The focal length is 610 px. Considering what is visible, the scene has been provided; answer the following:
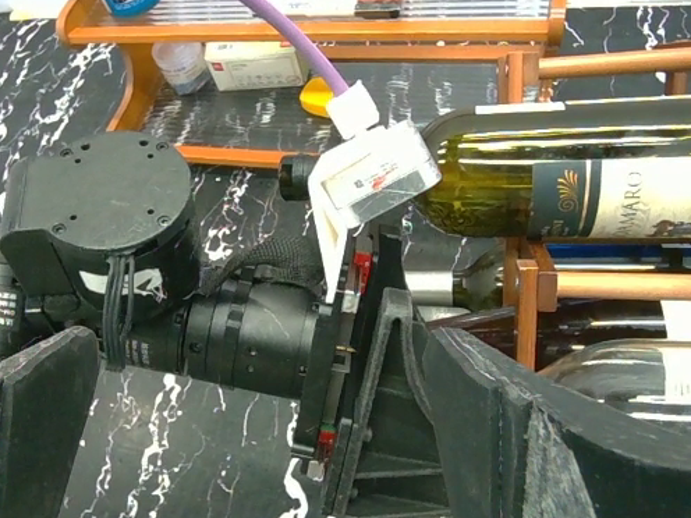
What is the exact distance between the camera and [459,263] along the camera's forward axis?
575 mm

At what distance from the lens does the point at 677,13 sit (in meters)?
0.699

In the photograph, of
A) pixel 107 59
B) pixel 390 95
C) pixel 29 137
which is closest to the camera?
pixel 390 95

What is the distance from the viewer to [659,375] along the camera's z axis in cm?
25.7

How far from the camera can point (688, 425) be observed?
0.250 m

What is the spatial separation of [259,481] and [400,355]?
32.2 cm

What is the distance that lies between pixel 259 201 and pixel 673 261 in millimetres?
420

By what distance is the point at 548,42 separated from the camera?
1.626ft

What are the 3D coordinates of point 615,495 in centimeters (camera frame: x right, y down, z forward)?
(3.0, 2.6, 6.9)

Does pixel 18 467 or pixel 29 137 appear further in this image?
pixel 29 137

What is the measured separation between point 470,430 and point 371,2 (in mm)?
493

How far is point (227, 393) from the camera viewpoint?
54.6 centimetres

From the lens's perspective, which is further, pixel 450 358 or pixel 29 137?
pixel 29 137

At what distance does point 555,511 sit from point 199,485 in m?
0.477

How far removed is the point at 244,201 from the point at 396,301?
46.2cm

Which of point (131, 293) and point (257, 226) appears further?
point (257, 226)

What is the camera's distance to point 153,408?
1.801 ft

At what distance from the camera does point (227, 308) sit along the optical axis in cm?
26.0

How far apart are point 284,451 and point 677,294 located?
0.334 m

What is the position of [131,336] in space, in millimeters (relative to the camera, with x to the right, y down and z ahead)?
(-93, 34, 254)

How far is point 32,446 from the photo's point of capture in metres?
0.107

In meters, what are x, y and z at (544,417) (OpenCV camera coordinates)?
(0.028, 0.023, 0.089)

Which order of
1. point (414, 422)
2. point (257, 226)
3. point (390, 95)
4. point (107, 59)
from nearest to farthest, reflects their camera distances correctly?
point (414, 422) → point (257, 226) → point (390, 95) → point (107, 59)
